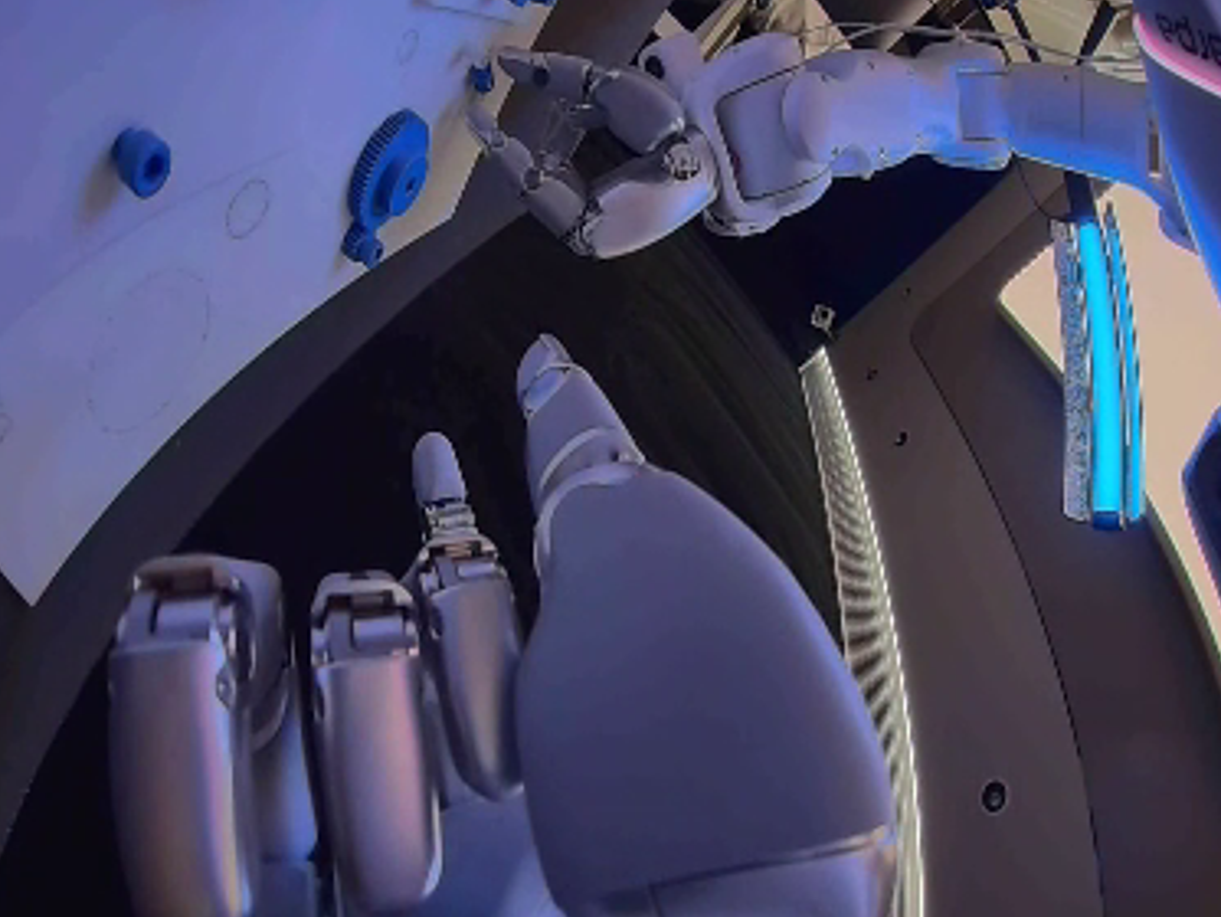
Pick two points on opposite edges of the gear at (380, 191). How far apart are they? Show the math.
Actual size ~ 8.0 cm
Edges: (347, 258), (418, 117)
Size in the image = sqrt((418 - 347)**2 + (258 - 117)**2) = 158 px
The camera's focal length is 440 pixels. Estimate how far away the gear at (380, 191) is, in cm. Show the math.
Distance = focal length * actual size / size in the image = 440 * 8.0 / 158 = 22.3 cm
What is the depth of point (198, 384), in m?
0.177
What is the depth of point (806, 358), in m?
2.686
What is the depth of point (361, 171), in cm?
19.6
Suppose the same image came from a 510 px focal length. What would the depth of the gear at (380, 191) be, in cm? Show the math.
Distance = focal length * actual size / size in the image = 510 * 8.0 / 158 = 25.8 cm
